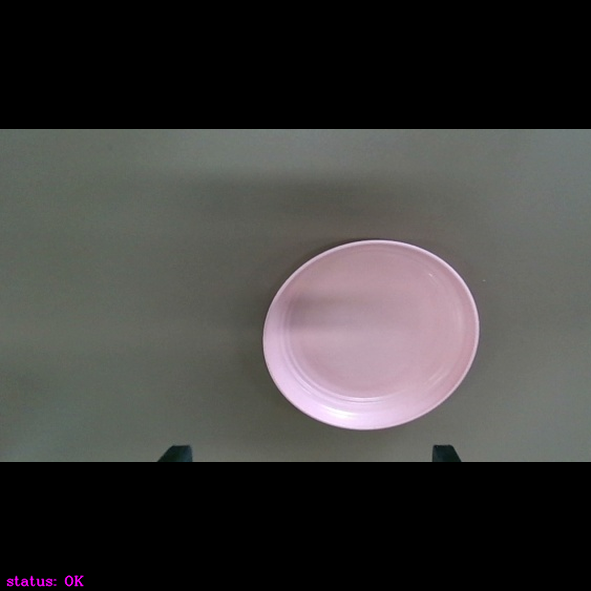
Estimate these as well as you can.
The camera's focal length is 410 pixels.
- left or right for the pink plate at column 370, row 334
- Right.
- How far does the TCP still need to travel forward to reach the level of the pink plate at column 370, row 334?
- About 233 millimetres.
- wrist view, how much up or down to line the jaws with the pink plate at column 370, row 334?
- Up 9 millimetres.
